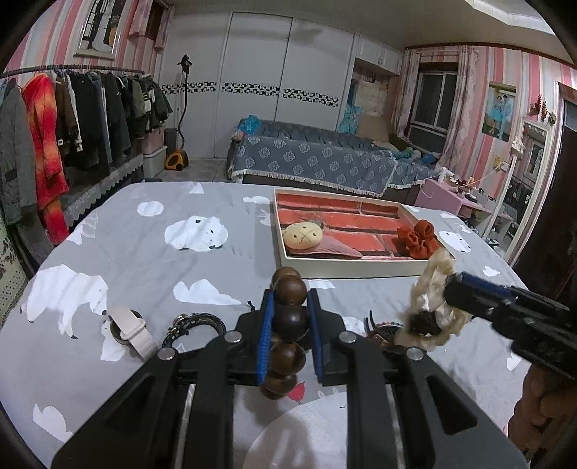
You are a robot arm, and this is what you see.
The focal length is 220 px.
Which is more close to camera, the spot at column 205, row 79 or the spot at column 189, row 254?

the spot at column 189, row 254

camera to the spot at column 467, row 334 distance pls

about 0.22 meters

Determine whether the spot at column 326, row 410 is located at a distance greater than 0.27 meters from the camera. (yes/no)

no

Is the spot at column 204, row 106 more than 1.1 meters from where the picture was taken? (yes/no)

yes

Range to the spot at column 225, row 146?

about 3.20 meters

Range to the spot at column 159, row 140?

about 2.38 meters

